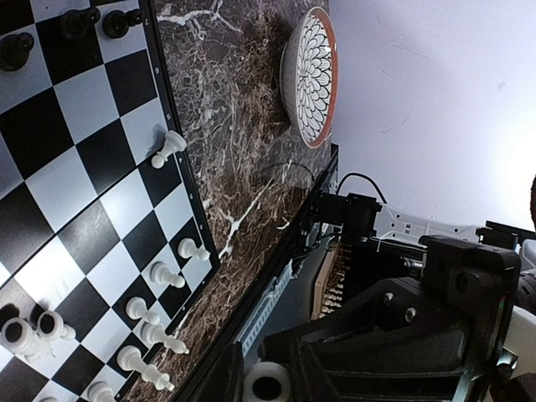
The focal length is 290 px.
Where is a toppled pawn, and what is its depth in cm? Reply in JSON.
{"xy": [153, 334], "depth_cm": 18.5}
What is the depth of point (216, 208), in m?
0.28
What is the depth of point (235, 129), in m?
0.28
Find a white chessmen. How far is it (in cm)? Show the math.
Location: (173, 144)
Edges: (151, 165), (180, 136)
Apparent span = √((180 - 151)² + (165 - 136)²) = 41 px
True span ≈ 2.5 cm
Distance from the camera = focal length × true span / apparent span = 290 × 2.5 / 41 = 17.7 cm
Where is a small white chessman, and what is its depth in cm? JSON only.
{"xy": [188, 250], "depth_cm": 20.9}
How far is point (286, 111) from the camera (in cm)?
38.2
